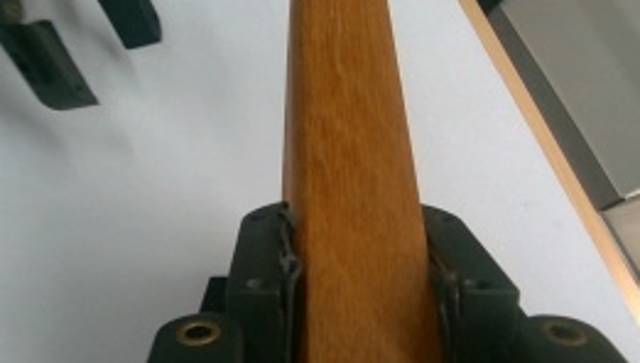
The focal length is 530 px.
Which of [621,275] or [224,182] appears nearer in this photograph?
[224,182]

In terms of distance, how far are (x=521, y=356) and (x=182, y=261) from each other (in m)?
0.199

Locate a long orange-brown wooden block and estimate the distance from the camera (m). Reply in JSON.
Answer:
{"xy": [342, 109], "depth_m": 0.112}

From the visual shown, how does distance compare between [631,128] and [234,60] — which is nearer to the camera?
[234,60]

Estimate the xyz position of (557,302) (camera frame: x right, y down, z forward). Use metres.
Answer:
(0.159, 0.082, 0.356)

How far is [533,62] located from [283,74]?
1734 mm

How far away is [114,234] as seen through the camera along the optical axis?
237 mm

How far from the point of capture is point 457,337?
7.7 cm

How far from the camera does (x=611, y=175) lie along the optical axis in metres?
1.715

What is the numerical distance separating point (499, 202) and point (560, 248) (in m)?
0.059

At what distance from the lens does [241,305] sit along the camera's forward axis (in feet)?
0.245

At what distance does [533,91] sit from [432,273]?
196.0 cm

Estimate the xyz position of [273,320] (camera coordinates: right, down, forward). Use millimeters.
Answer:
(-7, 20, 75)

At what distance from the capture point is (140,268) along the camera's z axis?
23.5cm

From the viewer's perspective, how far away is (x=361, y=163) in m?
0.100

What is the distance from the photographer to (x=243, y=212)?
10.84 inches

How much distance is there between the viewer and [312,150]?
3.93 inches

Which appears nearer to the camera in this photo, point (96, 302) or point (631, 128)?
point (96, 302)
